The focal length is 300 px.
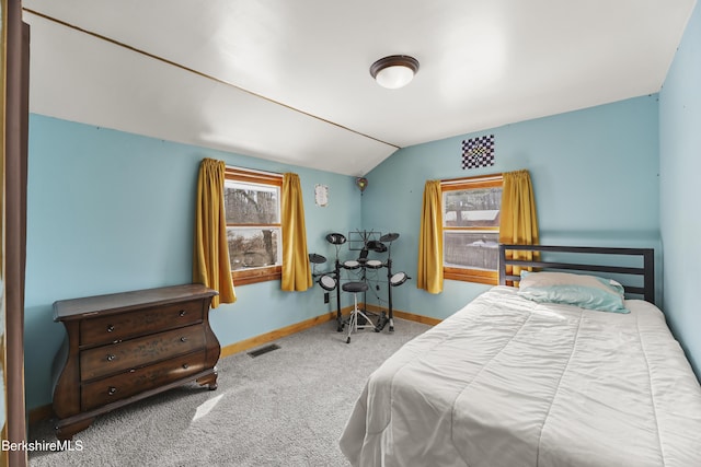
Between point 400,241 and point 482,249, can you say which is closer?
point 482,249

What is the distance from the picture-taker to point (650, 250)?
2.48m

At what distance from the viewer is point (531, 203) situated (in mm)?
3096

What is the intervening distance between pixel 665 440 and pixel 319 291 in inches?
137

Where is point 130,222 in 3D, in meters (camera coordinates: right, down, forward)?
(-1.84, -0.09, 2.48)

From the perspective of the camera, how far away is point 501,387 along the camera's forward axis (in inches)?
48.2

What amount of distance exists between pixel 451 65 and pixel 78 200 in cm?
290

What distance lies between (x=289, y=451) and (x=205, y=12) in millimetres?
2475

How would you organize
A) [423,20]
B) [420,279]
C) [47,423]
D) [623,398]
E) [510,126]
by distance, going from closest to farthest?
[623,398] → [423,20] → [47,423] → [510,126] → [420,279]

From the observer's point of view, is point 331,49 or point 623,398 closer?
point 623,398

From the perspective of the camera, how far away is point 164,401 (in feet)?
7.38

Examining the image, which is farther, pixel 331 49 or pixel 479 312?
pixel 479 312

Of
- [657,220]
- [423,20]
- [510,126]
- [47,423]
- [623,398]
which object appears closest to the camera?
[623,398]

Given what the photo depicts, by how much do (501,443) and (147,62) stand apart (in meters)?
2.78

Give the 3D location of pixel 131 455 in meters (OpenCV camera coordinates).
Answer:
(-1.28, 1.30, 1.73)

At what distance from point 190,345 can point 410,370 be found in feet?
6.08

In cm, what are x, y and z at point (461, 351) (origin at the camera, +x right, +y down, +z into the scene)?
(59, 63, 156)

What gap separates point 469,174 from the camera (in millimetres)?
3576

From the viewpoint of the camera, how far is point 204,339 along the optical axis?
95.3 inches

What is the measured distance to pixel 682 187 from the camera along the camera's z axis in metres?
1.80

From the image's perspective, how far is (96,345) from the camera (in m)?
1.96

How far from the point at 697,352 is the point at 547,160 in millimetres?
2092

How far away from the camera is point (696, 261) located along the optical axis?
1550mm
